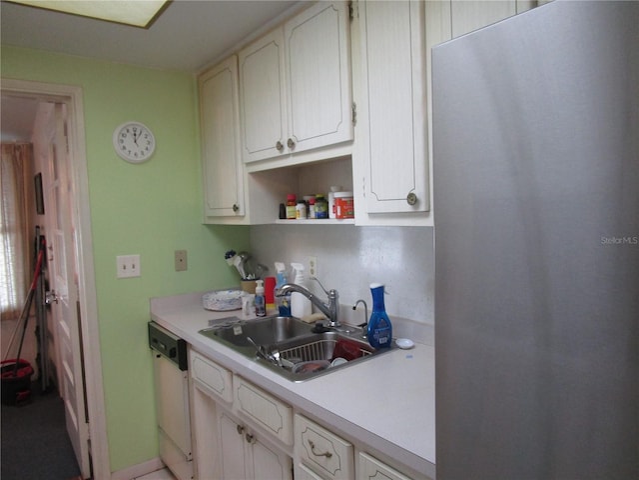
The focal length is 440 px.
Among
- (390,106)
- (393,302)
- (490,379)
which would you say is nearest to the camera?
(490,379)

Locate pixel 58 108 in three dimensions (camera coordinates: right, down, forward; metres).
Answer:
(-1.33, -0.67, 2.21)

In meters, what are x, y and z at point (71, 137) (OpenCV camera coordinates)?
(-1.20, -0.50, 2.11)

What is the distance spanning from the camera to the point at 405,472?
0.95 meters

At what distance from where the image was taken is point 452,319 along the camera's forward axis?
707 mm

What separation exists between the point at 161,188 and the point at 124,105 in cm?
45

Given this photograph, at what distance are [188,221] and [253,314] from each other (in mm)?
681

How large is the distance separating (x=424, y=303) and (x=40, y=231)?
350cm

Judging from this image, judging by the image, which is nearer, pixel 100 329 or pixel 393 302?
pixel 393 302

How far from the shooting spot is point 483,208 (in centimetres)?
65

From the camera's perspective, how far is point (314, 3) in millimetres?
1572

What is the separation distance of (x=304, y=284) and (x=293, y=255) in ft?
0.69

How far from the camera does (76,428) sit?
2398 mm

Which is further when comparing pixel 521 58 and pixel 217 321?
pixel 217 321

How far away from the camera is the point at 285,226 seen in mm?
2357

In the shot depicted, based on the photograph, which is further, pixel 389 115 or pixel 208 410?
pixel 208 410

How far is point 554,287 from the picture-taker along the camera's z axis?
58 cm

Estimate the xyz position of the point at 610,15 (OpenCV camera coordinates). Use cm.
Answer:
(34, -26, 51)

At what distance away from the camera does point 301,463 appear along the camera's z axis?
125 cm

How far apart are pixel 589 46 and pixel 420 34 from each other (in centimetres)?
73

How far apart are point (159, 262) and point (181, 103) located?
0.88 meters

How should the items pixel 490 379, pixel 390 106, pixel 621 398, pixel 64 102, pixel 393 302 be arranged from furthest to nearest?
pixel 64 102 → pixel 393 302 → pixel 390 106 → pixel 490 379 → pixel 621 398

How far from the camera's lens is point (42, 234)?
366 centimetres
